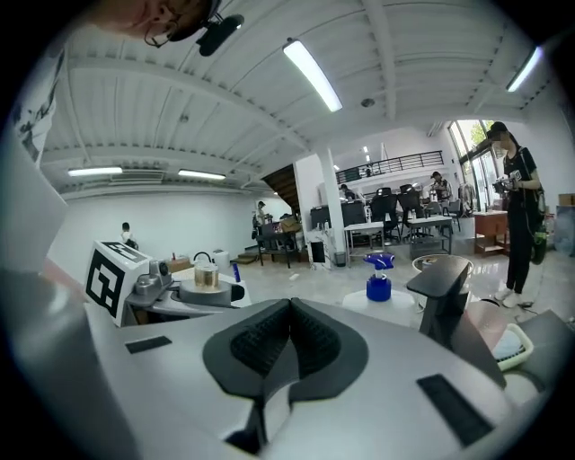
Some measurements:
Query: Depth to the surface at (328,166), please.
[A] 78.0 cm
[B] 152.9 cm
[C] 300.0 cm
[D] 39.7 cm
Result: C
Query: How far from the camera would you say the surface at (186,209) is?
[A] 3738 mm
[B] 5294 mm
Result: A
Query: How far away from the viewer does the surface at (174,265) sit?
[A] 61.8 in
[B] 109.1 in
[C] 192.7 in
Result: B
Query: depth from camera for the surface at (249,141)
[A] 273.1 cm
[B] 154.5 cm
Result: A
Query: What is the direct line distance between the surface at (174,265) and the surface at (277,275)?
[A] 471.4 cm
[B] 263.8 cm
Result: B
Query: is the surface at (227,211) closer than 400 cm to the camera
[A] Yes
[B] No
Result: B
